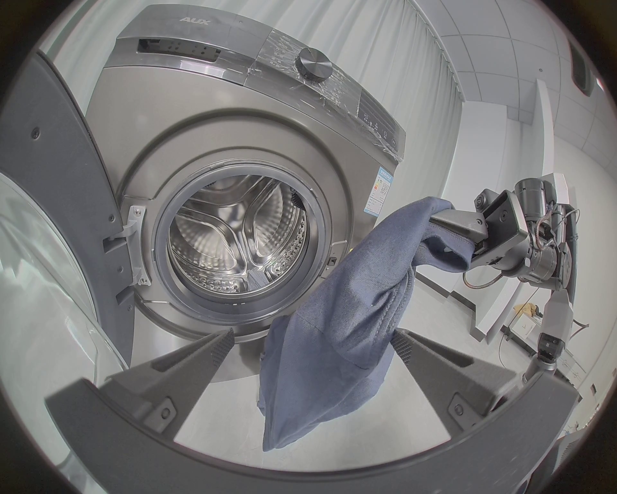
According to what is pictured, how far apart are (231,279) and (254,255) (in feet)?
0.415

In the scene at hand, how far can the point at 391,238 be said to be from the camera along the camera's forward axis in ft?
0.411

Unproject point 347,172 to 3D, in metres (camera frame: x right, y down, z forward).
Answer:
(0.078, -0.145, 0.306)

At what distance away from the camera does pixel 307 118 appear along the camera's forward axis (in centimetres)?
22.1

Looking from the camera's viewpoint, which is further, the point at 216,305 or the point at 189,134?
the point at 216,305

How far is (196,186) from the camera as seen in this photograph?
7.72 inches

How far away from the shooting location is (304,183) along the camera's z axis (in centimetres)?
27.8

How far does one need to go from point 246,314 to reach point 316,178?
321 mm

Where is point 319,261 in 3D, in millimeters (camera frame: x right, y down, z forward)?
(26, 34, 378)

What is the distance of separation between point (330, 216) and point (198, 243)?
0.436 m

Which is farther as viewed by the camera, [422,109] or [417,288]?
[417,288]

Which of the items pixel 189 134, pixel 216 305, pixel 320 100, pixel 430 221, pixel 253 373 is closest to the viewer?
pixel 430 221

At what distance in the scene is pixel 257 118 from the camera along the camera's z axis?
19.7 centimetres

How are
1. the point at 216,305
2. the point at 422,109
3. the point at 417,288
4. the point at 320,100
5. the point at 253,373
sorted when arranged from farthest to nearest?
1. the point at 417,288
2. the point at 422,109
3. the point at 253,373
4. the point at 216,305
5. the point at 320,100

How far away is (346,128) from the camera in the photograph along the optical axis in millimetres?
258

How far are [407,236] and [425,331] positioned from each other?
4.497ft

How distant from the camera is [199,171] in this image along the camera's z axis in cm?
19.0

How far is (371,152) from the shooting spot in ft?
1.015

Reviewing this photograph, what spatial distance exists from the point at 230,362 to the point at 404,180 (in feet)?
5.518

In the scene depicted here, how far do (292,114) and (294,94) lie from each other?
32 mm

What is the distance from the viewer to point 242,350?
37.5cm

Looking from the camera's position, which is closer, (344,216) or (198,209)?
(344,216)

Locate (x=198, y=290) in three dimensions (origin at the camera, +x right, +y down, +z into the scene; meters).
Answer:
(-0.242, 0.098, 0.322)
